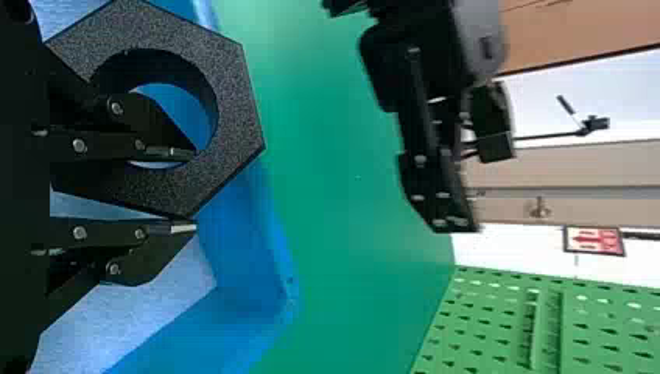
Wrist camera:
What's the 3D distance the point at x=609, y=100 to the point at x=558, y=352? -> About 1890 mm.
Is the point at x=223, y=232 less than 200 mm from the camera? -> No.
Estimate depth: the point at x=610, y=184. -> About 1470 mm.
Relative to the camera, is the point at x=558, y=352 farther off than the point at x=609, y=100? -> No.
closest to cam between the point at x=509, y=299 and the point at x=363, y=315? -> The point at x=363, y=315.
depth from camera for the point at x=607, y=236 -> About 1190 mm.
